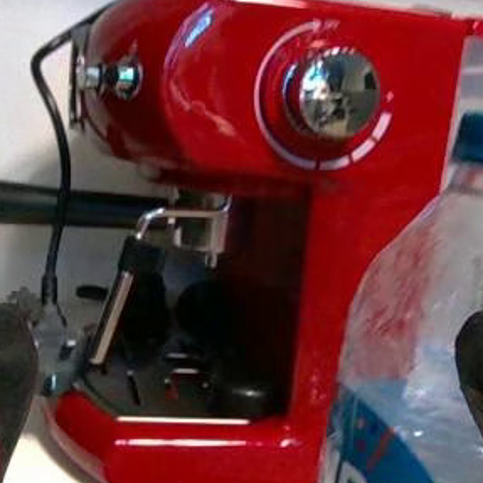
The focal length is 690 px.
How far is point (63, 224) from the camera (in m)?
0.422
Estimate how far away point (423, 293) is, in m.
0.156
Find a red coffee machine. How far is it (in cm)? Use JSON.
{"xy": [290, 116], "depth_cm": 33.7}
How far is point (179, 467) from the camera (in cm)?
37.3
